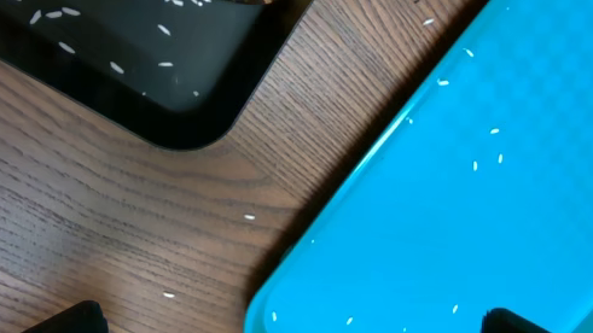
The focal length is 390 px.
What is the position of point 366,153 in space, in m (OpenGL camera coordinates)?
(0.039, 0.007, -0.222)

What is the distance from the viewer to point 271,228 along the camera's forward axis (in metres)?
0.229

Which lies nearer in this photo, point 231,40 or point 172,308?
point 231,40

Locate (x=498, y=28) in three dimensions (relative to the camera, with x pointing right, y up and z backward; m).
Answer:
(0.119, 0.081, -0.233)

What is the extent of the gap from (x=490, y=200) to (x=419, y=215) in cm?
5.6

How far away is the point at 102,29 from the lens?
17.5 cm

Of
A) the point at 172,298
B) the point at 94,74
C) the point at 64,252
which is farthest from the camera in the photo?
the point at 172,298

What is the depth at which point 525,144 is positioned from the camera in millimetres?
264

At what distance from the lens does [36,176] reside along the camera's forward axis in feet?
0.613

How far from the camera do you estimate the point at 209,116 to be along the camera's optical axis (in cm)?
19.3

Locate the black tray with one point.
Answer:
(185, 118)

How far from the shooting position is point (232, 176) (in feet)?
0.702

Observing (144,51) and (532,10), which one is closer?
(144,51)

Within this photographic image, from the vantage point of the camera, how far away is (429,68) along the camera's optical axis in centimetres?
23.0

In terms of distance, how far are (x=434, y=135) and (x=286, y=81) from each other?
0.099 meters

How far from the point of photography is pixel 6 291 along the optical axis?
197mm

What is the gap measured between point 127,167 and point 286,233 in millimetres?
96

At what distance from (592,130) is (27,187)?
1.161ft
